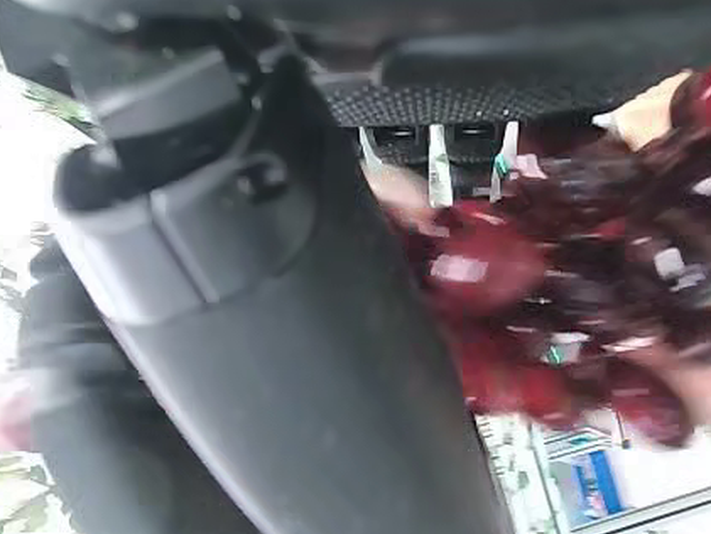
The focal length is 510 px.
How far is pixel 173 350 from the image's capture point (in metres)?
0.066

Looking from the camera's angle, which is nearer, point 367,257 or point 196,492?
point 367,257

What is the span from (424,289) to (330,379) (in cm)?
4.5

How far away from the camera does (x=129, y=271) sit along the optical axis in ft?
0.202

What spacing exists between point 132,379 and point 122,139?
0.240ft

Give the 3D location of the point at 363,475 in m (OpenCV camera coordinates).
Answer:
(0.001, 0.032, 0.076)

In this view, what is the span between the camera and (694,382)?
0.102 meters

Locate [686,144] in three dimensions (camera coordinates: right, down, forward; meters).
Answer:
(0.063, -0.024, 0.091)

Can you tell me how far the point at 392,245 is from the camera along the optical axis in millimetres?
73

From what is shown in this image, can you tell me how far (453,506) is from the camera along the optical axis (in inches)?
3.43

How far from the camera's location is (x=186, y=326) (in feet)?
0.211

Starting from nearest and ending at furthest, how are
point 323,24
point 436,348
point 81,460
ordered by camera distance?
point 323,24
point 436,348
point 81,460

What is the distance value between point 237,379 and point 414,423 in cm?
2.9

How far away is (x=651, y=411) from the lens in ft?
0.360

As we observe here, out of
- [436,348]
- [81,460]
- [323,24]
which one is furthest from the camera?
[81,460]

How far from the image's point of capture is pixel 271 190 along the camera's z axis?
60mm

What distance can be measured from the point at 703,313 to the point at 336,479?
0.256 feet

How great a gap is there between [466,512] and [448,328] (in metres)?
0.036

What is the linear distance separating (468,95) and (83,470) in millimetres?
112

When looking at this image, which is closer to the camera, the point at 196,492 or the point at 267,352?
the point at 267,352

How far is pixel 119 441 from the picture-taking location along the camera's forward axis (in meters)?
0.116

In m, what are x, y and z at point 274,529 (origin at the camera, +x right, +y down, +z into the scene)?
(-0.013, 0.041, 0.080)

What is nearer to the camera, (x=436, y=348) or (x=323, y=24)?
(x=323, y=24)
